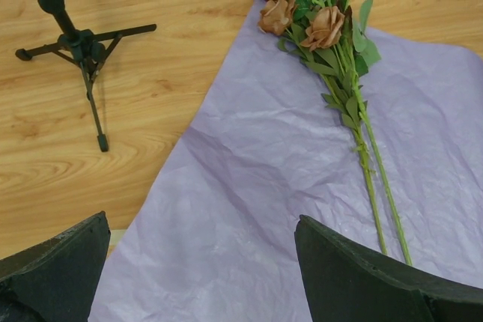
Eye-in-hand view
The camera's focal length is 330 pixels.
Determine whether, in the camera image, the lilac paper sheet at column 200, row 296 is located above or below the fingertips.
Below
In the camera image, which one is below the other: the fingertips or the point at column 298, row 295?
The point at column 298, row 295
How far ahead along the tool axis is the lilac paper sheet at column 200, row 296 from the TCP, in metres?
About 0.028 m
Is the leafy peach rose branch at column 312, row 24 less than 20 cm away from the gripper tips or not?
No
